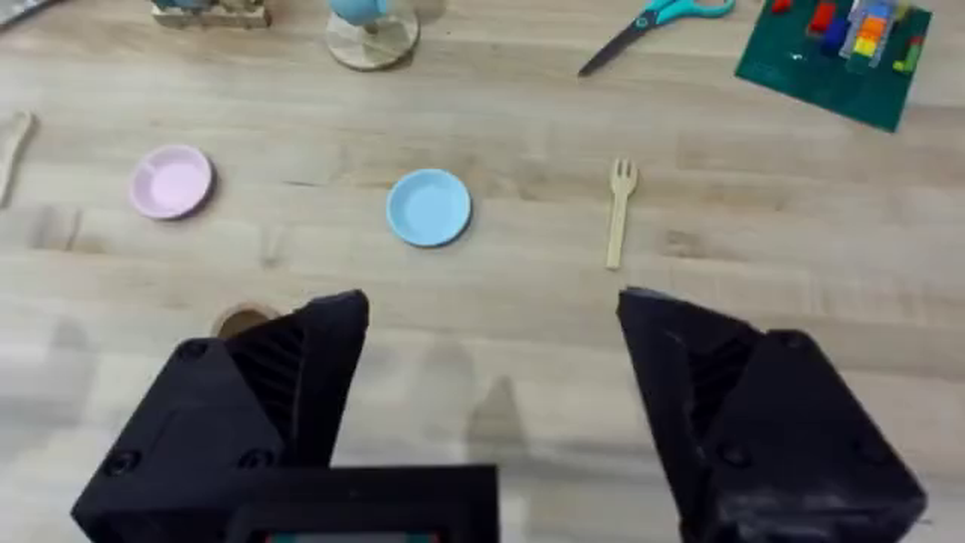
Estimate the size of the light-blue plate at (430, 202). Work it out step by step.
Real span ~ 7.9 cm
Edge pixels: (386, 208), (471, 208)
Apparent span = 471 - 386 = 85 px
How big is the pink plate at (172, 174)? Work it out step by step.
Real span ~ 7.9 cm
Edge pixels: (133, 181), (211, 181)
Apparent span = 211 - 133 = 78 px
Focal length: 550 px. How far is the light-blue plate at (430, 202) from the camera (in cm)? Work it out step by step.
Distance from the camera = focal length * real span / apparent span = 550 * 7.9 / 85 = 51.1 cm
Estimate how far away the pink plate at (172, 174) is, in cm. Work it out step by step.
Distance from the camera = focal length * real span / apparent span = 550 * 7.9 / 78 = 55.7 cm
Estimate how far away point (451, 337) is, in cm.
48.8
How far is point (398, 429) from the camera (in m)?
0.465
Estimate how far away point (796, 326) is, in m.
0.480
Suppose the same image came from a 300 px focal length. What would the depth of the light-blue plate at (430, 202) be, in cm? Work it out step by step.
Distance from the camera = focal length * real span / apparent span = 300 * 7.9 / 85 = 27.9 cm
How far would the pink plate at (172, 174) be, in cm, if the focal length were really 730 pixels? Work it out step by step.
Distance from the camera = focal length * real span / apparent span = 730 * 7.9 / 78 = 73.9 cm
